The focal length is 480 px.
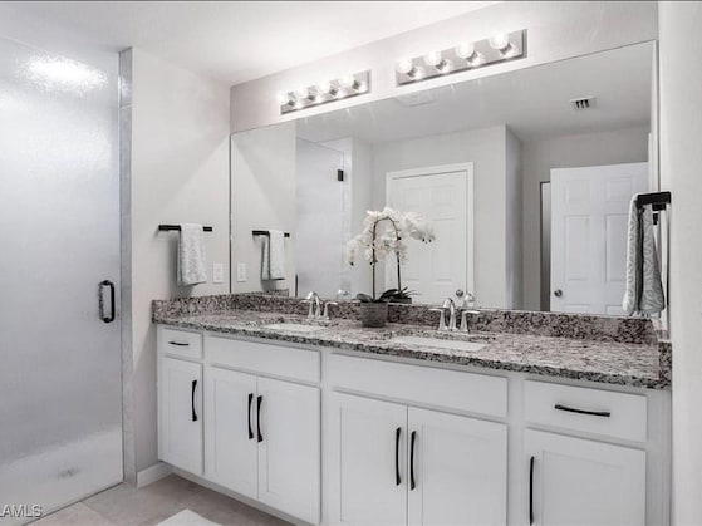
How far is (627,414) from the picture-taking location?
1.32 metres

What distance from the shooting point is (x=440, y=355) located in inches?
62.3

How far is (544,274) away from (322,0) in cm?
148

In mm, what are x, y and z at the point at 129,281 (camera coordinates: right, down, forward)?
(-1148, 98, 2495)

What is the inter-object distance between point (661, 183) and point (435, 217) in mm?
916

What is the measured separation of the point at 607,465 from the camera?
1.34 metres

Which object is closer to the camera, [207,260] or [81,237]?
[81,237]

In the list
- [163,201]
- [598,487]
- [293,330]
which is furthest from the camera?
[163,201]

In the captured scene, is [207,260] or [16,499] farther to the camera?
[207,260]

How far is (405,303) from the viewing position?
234 centimetres

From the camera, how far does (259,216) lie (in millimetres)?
2973

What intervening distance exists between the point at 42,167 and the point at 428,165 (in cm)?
180

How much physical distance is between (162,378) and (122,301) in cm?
46

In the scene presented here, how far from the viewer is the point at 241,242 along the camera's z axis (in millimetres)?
3005

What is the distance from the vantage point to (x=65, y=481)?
7.70 ft

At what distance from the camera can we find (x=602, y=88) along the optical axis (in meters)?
1.89

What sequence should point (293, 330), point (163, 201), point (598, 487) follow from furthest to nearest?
point (163, 201), point (293, 330), point (598, 487)

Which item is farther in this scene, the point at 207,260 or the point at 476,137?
the point at 207,260

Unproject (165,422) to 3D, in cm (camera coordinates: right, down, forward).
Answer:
(-99, 85, 256)

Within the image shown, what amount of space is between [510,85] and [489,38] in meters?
0.23

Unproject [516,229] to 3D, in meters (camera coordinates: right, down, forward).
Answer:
(0.72, -0.15, 2.07)

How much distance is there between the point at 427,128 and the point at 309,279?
1064mm

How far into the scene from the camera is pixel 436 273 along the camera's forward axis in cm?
226
